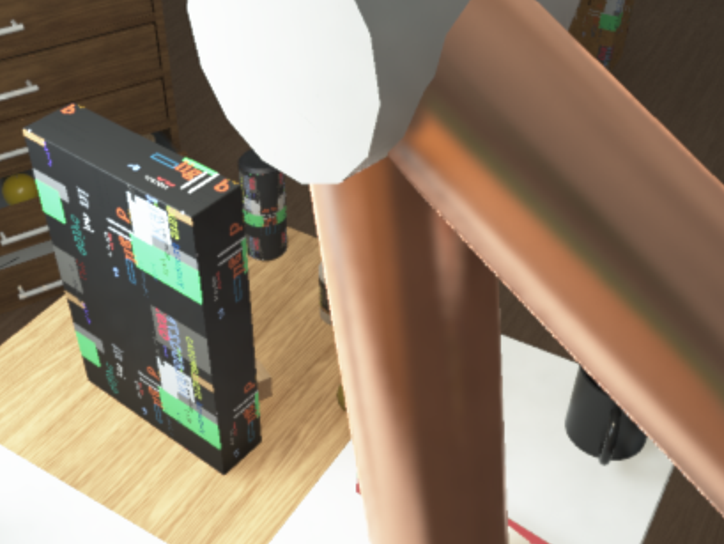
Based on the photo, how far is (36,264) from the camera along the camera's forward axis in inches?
76.80

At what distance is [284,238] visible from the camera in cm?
113.0

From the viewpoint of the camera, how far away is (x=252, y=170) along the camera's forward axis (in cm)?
105.4

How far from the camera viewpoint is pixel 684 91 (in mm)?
2790

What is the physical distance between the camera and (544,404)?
0.970 metres

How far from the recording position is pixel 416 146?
35.3 cm

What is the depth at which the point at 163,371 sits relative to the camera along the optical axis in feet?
2.792

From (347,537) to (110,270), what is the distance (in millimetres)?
322

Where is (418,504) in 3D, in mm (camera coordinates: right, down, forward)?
(30, 122, 485)

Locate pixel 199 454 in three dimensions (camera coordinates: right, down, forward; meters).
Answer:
(-0.159, 0.178, 0.898)

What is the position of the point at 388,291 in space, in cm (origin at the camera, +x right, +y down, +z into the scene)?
(1.2, 0.9, 41.5)

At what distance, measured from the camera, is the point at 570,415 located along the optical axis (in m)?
0.926

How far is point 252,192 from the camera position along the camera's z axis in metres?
1.071
